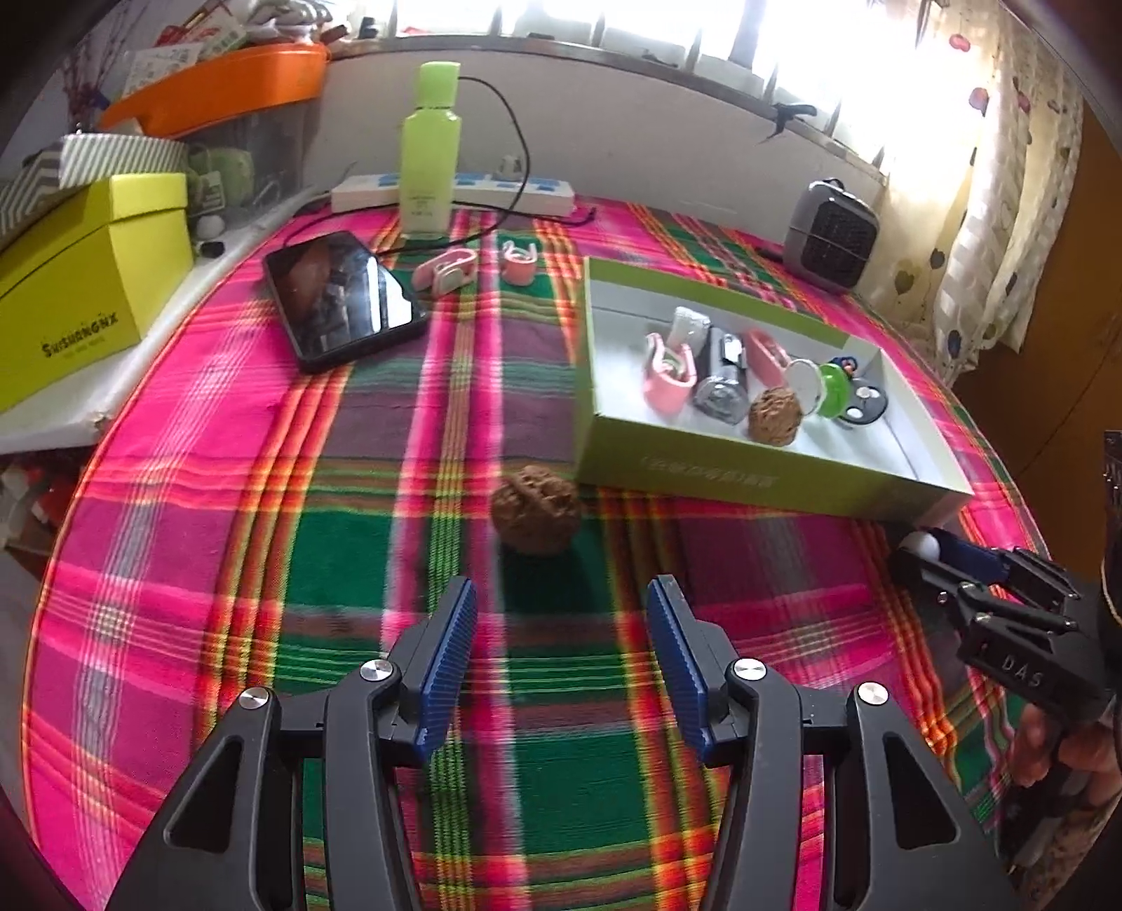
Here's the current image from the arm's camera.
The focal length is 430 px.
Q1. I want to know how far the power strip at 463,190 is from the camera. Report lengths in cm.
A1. 35.2 cm

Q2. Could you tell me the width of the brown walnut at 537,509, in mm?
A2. 29 mm

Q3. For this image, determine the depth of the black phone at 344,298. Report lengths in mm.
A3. 212 mm

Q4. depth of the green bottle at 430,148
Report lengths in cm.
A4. 24.6 cm

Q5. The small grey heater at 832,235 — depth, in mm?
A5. 380 mm

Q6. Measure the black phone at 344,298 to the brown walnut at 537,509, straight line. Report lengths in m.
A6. 0.181 m

